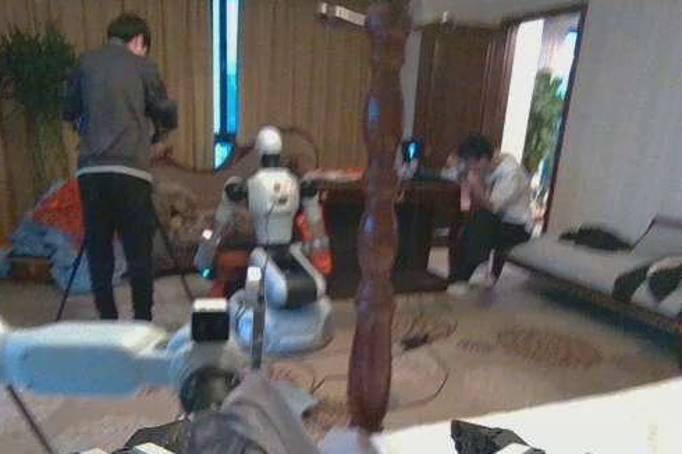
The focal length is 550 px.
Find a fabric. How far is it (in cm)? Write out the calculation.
Pixel: (114, 92)
Endpoints: (112, 165), (119, 41)
Apparent size = sqrt((119 - 112)**2 + (165 - 41)**2) = 124 px
True size ~ 57.7 cm
Depth = focal length * true size / apparent size = 550 * 57.7 / 124 = 255.9 cm
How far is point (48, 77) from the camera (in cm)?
402.0
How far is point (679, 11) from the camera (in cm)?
342.4
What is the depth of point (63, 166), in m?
4.337
